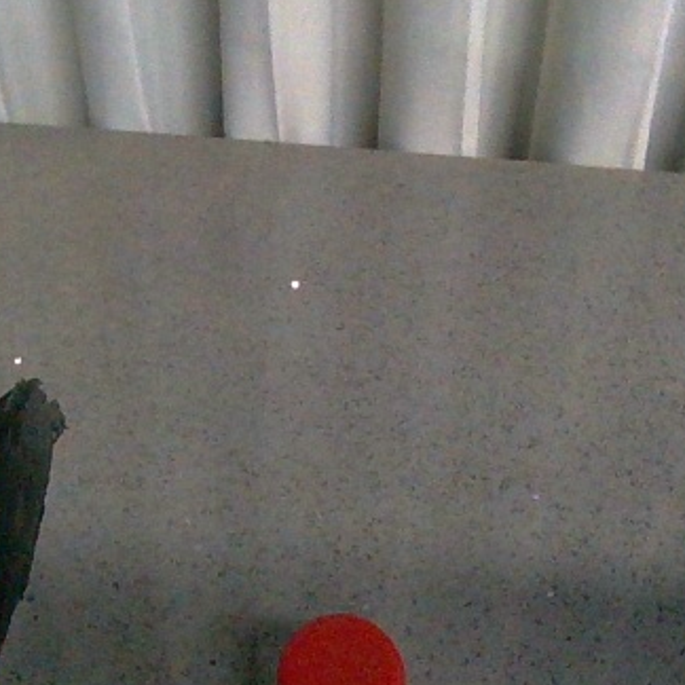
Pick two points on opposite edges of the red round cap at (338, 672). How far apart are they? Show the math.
True size: about 3.8 cm
Edge pixels: (278, 672), (406, 672)
Apparent size = 406 - 278 = 128 px
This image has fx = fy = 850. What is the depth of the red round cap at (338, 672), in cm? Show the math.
Distance = focal length * true size / apparent size = 850 * 3.8 / 128 = 25.2 cm
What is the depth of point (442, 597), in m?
0.349
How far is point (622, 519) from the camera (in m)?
0.382
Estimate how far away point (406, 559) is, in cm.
36.5
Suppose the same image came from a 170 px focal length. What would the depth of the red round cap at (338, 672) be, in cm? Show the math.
Distance = focal length * true size / apparent size = 170 * 3.8 / 128 = 5.0 cm
